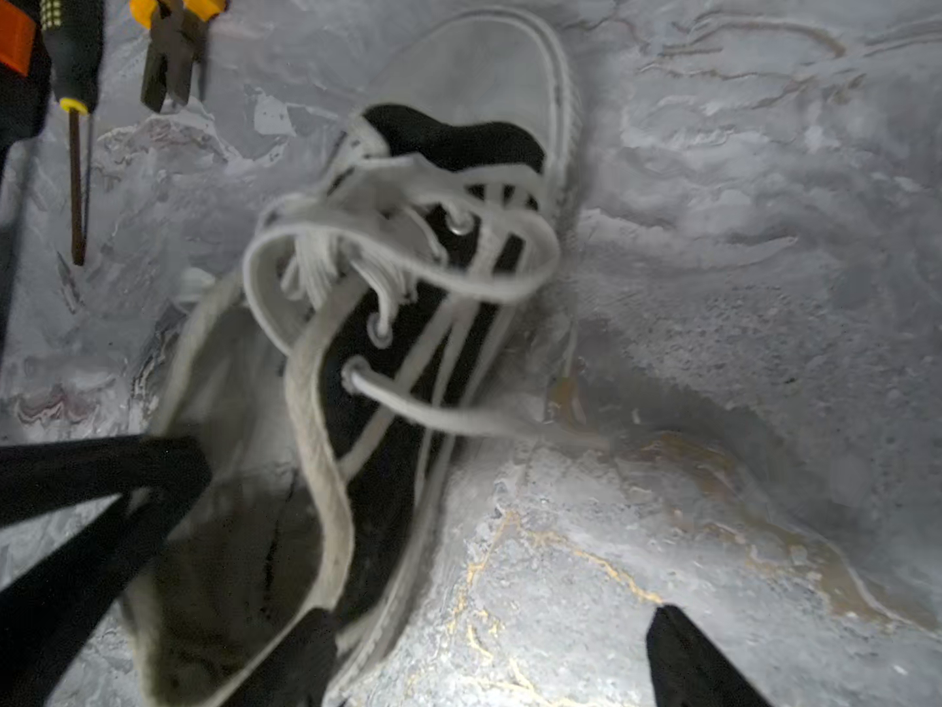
How far forward of the tool tip is the screwdriver near column 72, row 34, along the tool axis (mm)? A rough figure will do. Answer: 289
How far forward of the tool tip is the shoe near column 386, row 317, along the tool axis (mm)? A rough figure will do. Answer: 68
What's the image-vertical offset of the shoe near column 386, row 317 from the gripper's line in the wrist camera (mm)? A rough figure will do. Use signs: + is up. Answer: 44
Is the target, the screwdriver near column 72, row 34, left or right of where the fingers are? Answer: left
Is the shoe near column 386, row 317 left or right of the gripper, and by how much (mm)? A rough figure will do. Count right as positive. Answer: -35
Using the camera on the wrist, should the hand be nudged up or down to point right at the screwdriver near column 72, row 34? Answer: up
